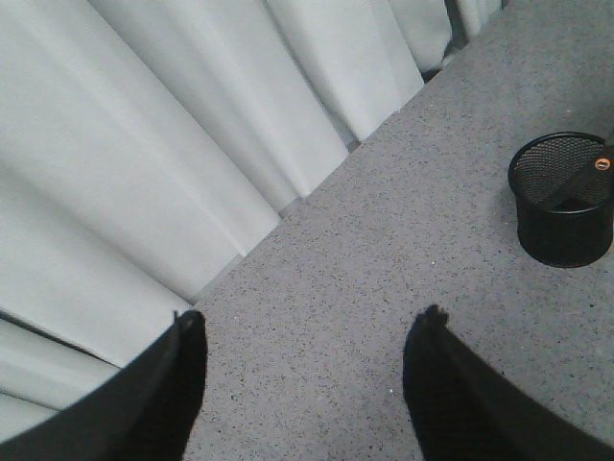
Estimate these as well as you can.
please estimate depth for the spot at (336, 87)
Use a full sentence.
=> The z-distance from the camera to the spot at (336, 87) is 0.575 metres.
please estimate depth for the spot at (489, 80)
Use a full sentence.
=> The z-distance from the camera to the spot at (489, 80) is 0.636 metres.
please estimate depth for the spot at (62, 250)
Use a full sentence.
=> The z-distance from the camera to the spot at (62, 250) is 0.447 metres.
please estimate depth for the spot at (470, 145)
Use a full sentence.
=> The z-distance from the camera to the spot at (470, 145) is 0.583 metres.
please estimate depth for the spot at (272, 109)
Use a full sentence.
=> The z-distance from the camera to the spot at (272, 109) is 0.515 metres.
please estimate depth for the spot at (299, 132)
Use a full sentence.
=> The z-distance from the camera to the spot at (299, 132) is 0.563 metres.
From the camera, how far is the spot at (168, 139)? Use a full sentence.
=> The spot at (168, 139) appears at a camera distance of 0.446 metres.
